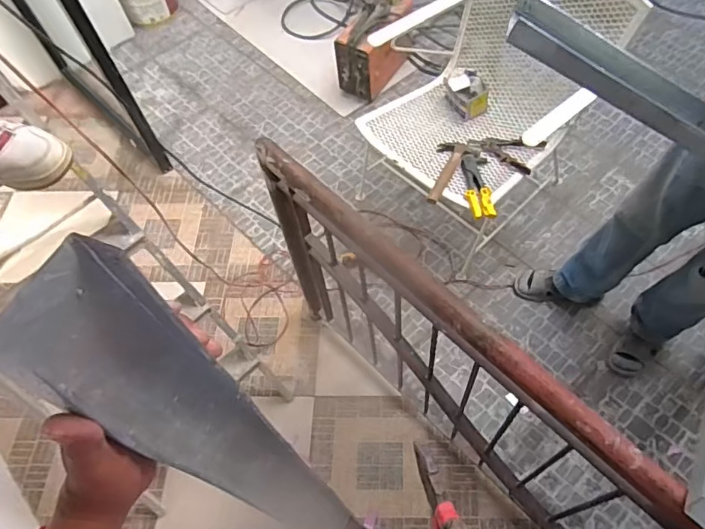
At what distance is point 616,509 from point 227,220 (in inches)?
66.23

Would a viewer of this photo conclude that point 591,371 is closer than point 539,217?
Yes

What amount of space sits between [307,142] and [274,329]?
0.885m

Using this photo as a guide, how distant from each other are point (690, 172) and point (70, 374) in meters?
1.263

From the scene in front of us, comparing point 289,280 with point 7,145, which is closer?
point 7,145

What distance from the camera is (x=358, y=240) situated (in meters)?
0.974

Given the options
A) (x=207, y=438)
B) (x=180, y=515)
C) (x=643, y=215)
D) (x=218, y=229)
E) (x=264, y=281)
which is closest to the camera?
(x=207, y=438)

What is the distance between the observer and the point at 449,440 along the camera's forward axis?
1.479 meters

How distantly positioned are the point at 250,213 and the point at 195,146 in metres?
0.498

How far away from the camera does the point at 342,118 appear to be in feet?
7.670

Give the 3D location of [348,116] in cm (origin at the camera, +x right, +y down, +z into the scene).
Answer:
(-1.2, -64.6, 232.0)

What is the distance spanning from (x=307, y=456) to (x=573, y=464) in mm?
785

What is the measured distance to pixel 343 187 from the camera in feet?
6.941

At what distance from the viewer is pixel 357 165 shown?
2.159m

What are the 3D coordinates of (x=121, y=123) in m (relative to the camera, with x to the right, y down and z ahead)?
(-1.081, -0.661, 2.584)

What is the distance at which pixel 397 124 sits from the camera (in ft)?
5.766

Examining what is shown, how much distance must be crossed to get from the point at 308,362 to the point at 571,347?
875mm

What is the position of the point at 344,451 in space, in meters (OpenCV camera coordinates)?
(-0.022, 0.570, 1.548)

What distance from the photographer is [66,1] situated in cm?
165.1

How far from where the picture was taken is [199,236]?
2.055m

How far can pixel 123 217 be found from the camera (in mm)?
1127

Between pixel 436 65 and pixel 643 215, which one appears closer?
pixel 643 215

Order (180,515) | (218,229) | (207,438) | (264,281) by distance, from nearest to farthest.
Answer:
(207,438) < (180,515) < (264,281) < (218,229)
